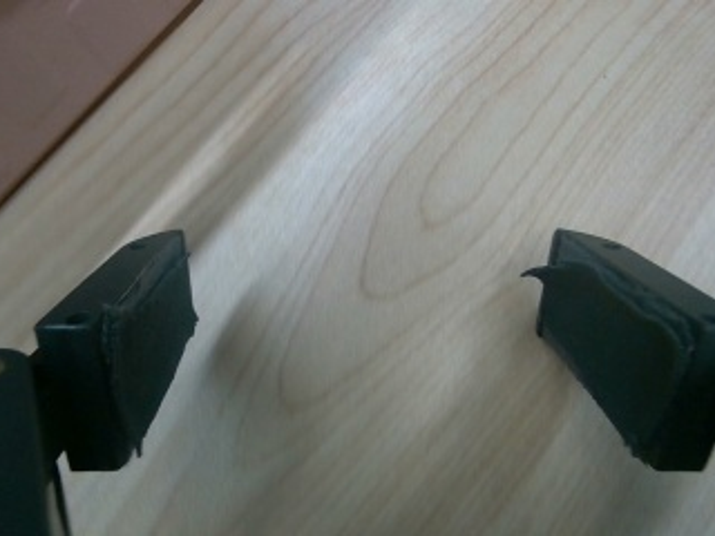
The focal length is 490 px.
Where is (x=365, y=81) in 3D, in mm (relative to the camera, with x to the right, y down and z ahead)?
(2, -49, 127)

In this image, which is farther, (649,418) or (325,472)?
(325,472)

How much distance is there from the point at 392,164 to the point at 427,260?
2.6cm

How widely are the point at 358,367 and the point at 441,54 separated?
0.273ft

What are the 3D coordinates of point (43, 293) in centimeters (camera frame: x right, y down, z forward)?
(-7.7, 0.6, 11.5)

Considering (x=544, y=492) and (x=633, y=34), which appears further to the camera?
(x=633, y=34)

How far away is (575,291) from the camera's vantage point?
8.3cm

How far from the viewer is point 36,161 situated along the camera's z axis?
0.398 feet

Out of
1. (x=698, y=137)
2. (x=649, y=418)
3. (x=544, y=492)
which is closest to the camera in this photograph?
(x=649, y=418)

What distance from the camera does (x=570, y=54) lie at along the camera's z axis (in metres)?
0.13

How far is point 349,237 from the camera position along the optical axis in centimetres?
11.5

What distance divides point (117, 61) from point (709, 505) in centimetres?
16.7

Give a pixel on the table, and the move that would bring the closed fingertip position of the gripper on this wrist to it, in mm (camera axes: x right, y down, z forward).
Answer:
(439,135), offset (16, -35, 9)

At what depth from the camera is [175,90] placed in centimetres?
12.9

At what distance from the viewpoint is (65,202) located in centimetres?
12.1

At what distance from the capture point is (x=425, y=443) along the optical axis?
101 mm

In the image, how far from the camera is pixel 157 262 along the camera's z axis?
0.267 feet

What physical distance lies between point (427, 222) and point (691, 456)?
0.07 meters
